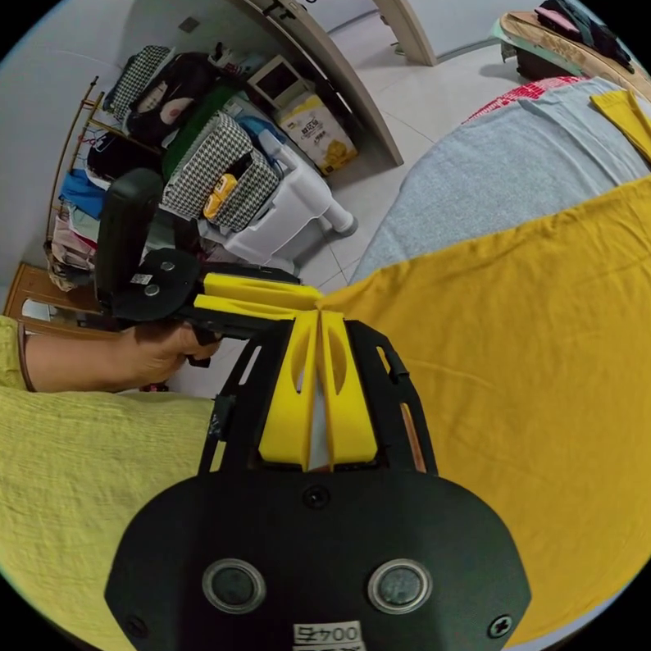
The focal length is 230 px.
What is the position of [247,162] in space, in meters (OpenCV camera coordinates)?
(-0.405, -0.847, 0.970)

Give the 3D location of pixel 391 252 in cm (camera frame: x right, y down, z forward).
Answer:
(8.7, -9.5, 28.4)

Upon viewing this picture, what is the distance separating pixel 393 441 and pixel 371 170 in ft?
6.09

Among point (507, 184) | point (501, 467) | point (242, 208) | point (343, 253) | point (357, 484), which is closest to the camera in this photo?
point (357, 484)

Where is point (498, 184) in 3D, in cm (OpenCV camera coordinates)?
(22.6, -18.3, 21.2)

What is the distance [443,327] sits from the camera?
226 millimetres

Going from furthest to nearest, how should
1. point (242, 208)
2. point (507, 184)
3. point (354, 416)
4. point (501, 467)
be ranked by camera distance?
1. point (242, 208)
2. point (507, 184)
3. point (501, 467)
4. point (354, 416)

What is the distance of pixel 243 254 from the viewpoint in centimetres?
135.5

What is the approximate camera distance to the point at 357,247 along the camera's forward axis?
1.44 meters

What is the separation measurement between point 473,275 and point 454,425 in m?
0.16

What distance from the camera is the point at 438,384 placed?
0.22 metres

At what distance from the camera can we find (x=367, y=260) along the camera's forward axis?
0.30 m

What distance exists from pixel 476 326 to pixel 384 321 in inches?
4.06

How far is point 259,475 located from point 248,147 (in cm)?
133.1

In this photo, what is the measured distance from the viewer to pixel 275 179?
104.3cm

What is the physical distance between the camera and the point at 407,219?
27.8 cm

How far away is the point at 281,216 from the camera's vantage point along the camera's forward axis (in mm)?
1173

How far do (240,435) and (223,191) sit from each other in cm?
127.1

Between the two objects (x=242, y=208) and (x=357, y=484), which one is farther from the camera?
(x=242, y=208)

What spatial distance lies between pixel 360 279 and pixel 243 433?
26.6cm

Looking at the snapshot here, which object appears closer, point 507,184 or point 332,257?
point 507,184

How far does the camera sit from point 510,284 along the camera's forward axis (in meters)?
0.19

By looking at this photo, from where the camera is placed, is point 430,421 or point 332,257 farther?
point 332,257
